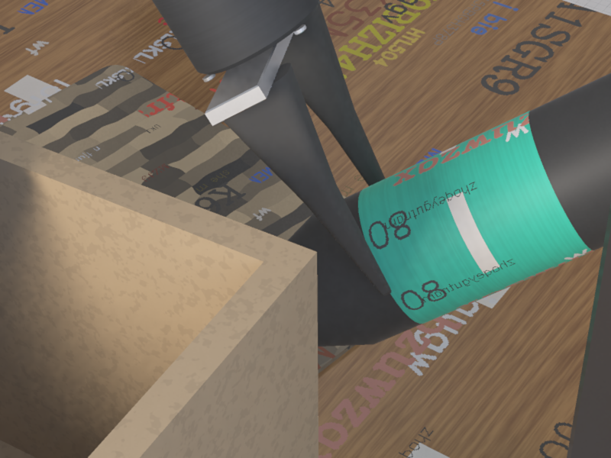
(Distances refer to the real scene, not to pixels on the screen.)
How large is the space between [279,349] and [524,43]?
0.450m

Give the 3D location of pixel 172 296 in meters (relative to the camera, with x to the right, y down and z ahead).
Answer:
(-0.045, 0.023, 0.471)

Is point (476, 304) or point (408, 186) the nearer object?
point (408, 186)

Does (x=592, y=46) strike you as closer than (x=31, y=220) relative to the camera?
No

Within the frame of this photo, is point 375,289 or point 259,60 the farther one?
point 375,289

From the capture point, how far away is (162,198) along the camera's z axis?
460 mm

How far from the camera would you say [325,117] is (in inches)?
22.68

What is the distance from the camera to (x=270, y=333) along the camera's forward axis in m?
0.427

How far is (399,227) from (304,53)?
0.085 metres

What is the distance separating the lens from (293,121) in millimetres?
496

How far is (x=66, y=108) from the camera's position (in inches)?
31.01

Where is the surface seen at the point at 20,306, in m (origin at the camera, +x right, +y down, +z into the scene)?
(-0.108, 0.029, 0.526)

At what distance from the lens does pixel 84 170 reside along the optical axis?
0.471m

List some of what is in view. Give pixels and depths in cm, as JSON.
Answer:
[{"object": "bottle", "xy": [470, 220], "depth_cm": 52.5}]

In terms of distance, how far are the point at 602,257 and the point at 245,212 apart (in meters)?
0.361

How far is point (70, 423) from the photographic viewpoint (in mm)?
559

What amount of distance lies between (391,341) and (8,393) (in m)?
0.181

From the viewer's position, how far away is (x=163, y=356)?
496 millimetres
